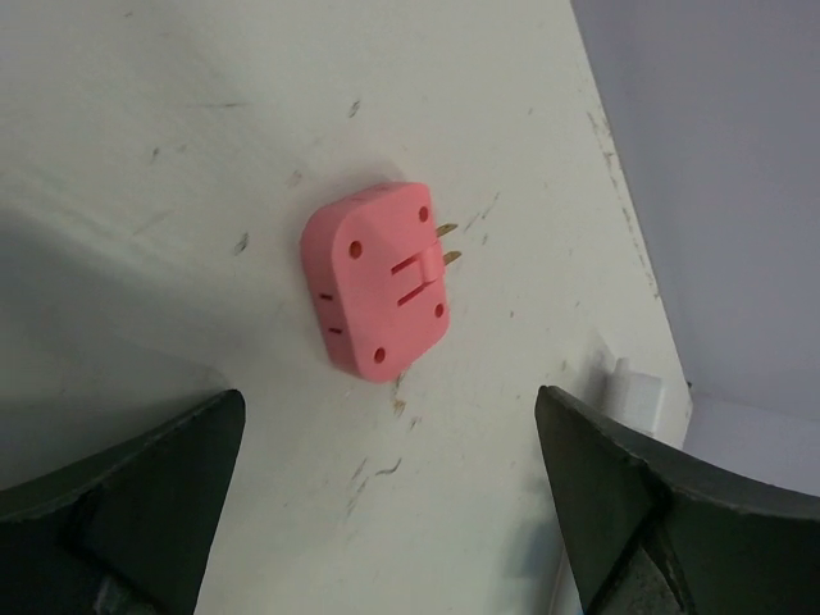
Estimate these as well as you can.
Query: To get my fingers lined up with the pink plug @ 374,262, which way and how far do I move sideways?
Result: 0.006 m left
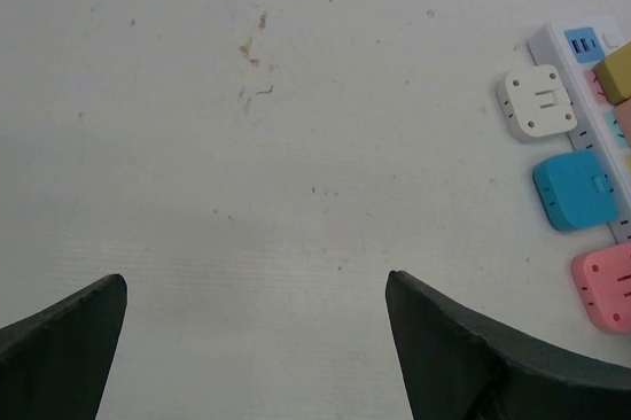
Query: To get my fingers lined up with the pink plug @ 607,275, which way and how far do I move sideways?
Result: 0.270 m right
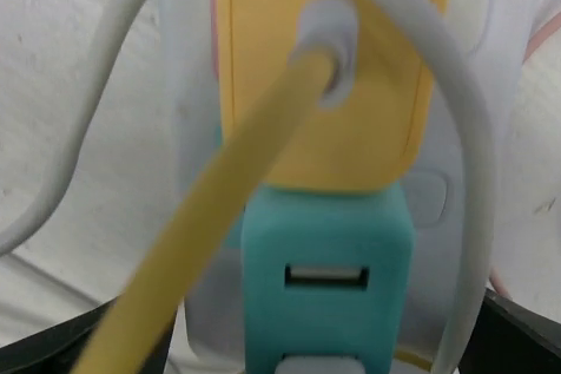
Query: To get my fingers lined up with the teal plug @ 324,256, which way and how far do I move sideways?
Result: 0.003 m right
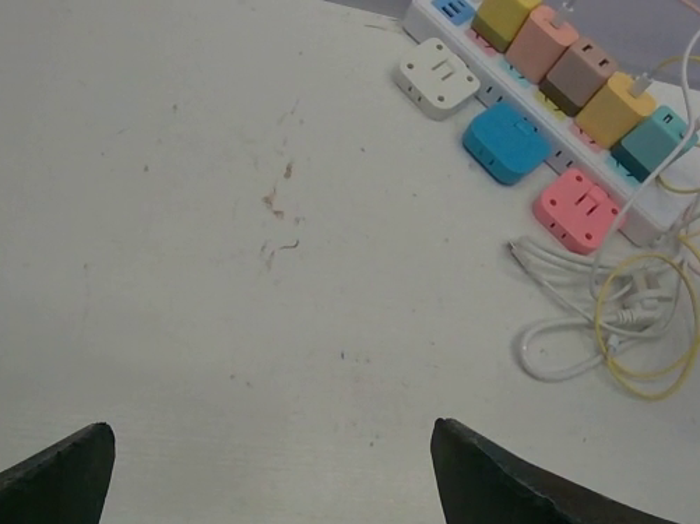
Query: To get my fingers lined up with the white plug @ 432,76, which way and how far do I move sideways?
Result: 0.123 m right
